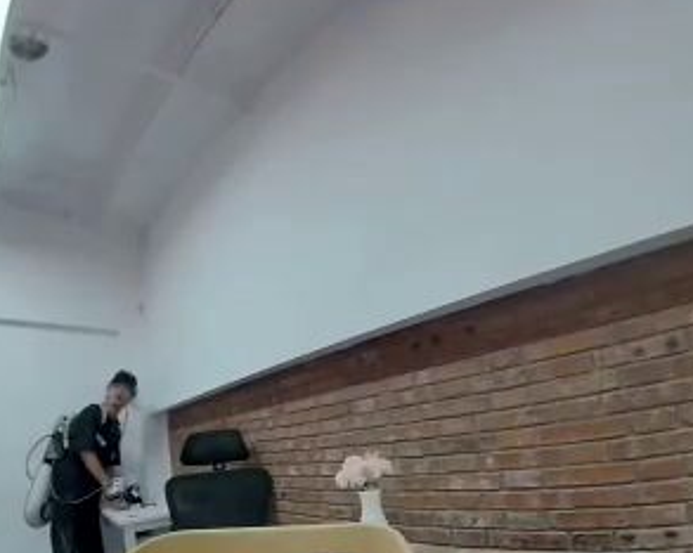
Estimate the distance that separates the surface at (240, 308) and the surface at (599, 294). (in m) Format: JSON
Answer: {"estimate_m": 1.541}
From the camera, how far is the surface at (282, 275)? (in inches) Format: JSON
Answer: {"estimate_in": 62.7}
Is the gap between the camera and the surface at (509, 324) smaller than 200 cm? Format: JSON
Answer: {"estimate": true}
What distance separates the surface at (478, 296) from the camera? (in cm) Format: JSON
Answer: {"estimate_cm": 98.4}
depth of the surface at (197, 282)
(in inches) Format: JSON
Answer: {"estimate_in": 87.5}
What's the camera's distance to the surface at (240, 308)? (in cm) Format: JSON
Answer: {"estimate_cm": 179.3}
